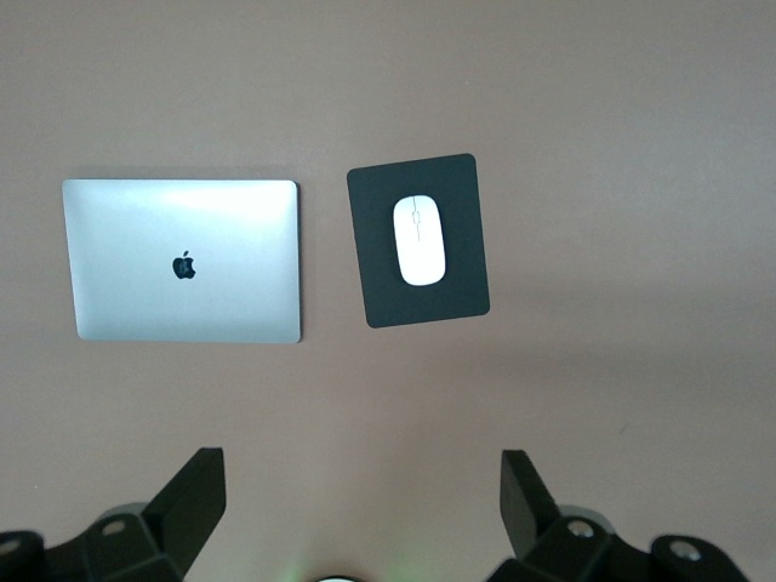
Prompt: Before the grasp: does the silver laptop fit within a 9 cm grip aperture?
Response: no

Prompt: Set the gripper width for the mouse: how wide is it?
Response: roughly 5.9 cm

Prompt: Between the two, the mouse and the silver laptop, which is the larger?
Response: the silver laptop

Prompt: What's the spatial distance between the mouse at x=416, y=212 and the silver laptop at x=178, y=260?
Response: roughly 31.5 cm

